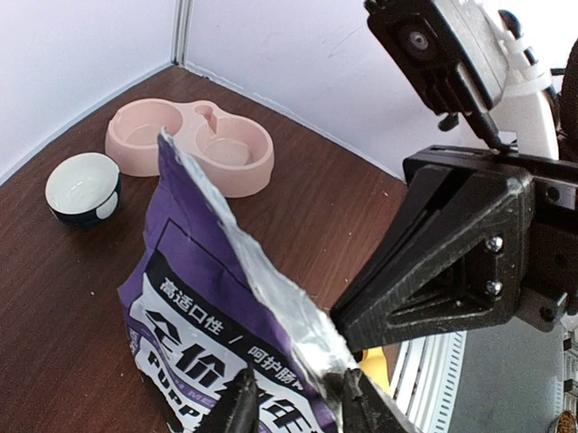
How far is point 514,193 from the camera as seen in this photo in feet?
0.27

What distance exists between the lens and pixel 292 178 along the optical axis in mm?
542

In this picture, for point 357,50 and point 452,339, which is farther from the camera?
point 357,50

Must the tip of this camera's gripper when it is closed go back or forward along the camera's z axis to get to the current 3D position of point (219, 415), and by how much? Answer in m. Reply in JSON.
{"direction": "back", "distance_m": 0.029}

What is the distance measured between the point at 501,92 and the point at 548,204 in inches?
1.80

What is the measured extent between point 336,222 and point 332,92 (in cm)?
31.0

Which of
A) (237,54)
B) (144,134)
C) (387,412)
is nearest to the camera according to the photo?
(387,412)

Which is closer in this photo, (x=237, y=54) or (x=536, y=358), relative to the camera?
(x=536, y=358)

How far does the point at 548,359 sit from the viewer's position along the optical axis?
1.584 ft

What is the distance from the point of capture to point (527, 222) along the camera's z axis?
0.296ft

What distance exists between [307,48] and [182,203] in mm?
601

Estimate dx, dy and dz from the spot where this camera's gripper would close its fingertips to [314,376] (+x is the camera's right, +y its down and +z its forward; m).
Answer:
(0.004, -0.007, -0.008)

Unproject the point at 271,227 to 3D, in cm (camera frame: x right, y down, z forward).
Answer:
(-3.9, 0.3, 47.0)

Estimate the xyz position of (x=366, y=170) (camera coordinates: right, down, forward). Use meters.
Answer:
(0.145, -0.115, 0.618)

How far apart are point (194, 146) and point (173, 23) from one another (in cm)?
42.4

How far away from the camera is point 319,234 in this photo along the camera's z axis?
0.49m

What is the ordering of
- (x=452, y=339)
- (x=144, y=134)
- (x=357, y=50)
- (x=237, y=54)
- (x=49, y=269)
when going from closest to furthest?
(x=49, y=269) < (x=452, y=339) < (x=144, y=134) < (x=357, y=50) < (x=237, y=54)

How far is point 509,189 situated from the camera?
8.4 cm

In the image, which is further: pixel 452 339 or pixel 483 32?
pixel 452 339

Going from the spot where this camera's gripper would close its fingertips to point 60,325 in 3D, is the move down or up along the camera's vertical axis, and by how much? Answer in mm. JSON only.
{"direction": "down", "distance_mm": 72}

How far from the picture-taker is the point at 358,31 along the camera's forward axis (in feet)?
1.66

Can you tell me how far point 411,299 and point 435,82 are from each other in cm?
8.4

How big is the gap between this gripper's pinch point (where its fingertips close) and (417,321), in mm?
49

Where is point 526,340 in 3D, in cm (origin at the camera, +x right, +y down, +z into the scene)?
(49.2, 24.6, 49.4)

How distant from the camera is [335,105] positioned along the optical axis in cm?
64.5

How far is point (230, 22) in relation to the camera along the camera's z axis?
58.3 cm

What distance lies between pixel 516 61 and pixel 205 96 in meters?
0.65
